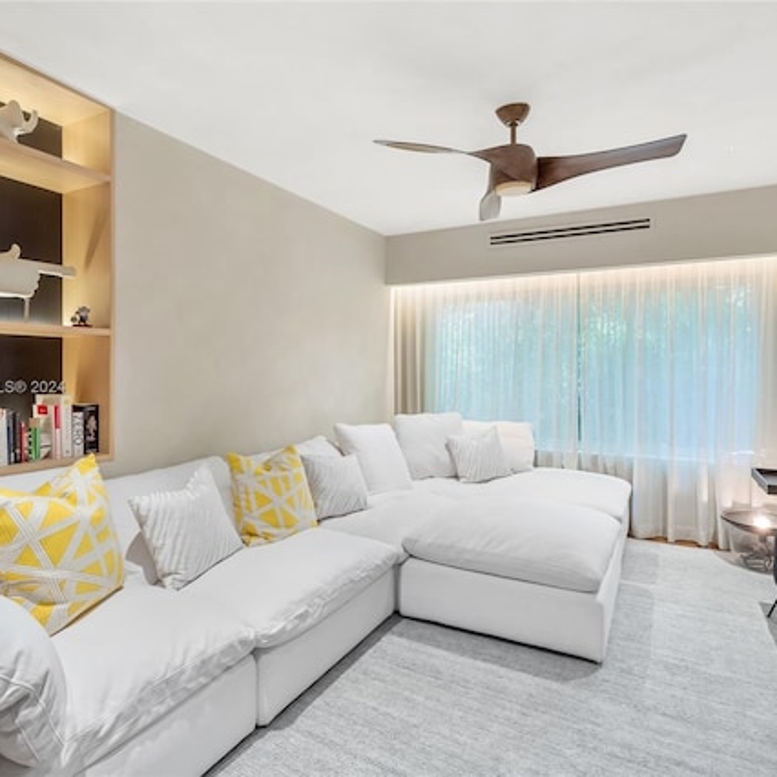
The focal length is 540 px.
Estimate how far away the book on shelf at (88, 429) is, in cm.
263.9
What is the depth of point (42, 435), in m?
2.427
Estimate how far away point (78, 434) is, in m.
2.570
